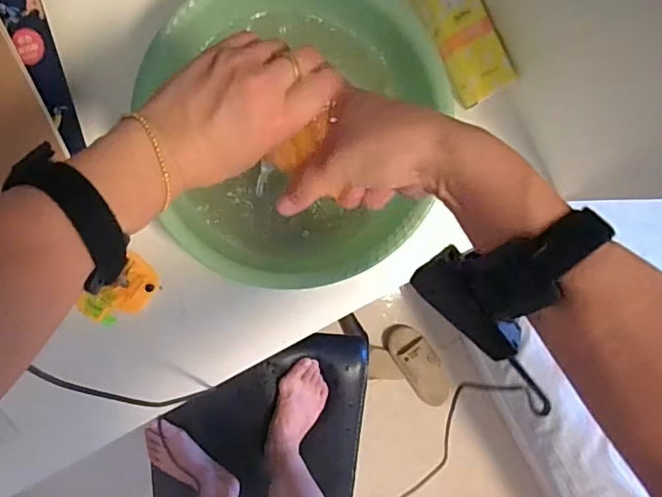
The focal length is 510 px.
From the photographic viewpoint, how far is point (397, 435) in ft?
4.462

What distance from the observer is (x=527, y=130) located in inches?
23.31

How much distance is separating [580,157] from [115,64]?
19.76 inches

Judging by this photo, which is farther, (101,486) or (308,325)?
(101,486)

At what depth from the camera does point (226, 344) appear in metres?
0.580

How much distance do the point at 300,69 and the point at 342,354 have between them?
2.385 ft

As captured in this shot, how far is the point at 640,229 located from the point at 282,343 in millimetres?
698

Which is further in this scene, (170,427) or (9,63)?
(170,427)

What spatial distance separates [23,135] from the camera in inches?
18.60

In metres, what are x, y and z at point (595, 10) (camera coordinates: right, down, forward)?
(0.242, -0.220, 0.525)

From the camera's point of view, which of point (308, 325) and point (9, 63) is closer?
point (9, 63)

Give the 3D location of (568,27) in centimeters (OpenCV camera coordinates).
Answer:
(22.7, -21.3, 54.4)

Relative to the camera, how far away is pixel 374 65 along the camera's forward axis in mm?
536

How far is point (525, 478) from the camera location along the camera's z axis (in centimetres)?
143.6

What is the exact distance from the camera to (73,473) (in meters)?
1.337

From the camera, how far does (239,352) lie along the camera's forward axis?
1.909 ft

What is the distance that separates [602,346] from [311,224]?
316 millimetres

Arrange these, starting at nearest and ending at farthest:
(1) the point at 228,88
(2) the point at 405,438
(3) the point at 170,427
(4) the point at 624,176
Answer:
1. (1) the point at 228,88
2. (4) the point at 624,176
3. (3) the point at 170,427
4. (2) the point at 405,438

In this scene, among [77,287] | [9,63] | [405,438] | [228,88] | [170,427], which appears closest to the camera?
[77,287]

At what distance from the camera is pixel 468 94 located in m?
0.546

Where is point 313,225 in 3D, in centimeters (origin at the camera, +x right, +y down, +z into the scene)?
(-2.1, -2.2, 51.6)

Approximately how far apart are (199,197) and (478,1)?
338mm

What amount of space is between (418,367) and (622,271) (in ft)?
3.671
